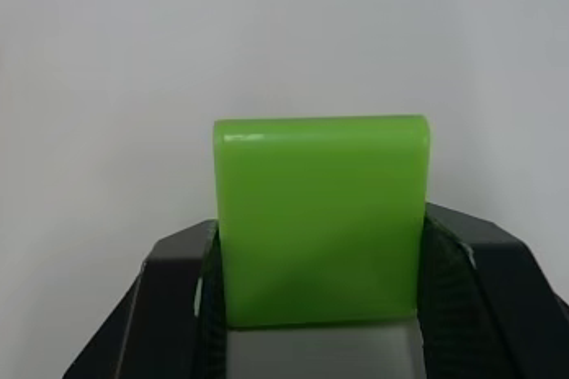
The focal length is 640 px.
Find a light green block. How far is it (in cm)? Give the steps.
Pixel: (322, 219)
Edges: (218, 225), (423, 219)
Span in pixels = √((423 - 218)² + (225 - 219)²) = 205 px
Physical span ≈ 2.8 cm
Distance from the camera = focal length · physical span / span in pixels = 640 · 2.8 / 205 = 8.7 cm
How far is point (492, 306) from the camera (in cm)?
6.6
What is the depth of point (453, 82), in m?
0.126
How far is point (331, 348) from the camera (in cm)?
9.4
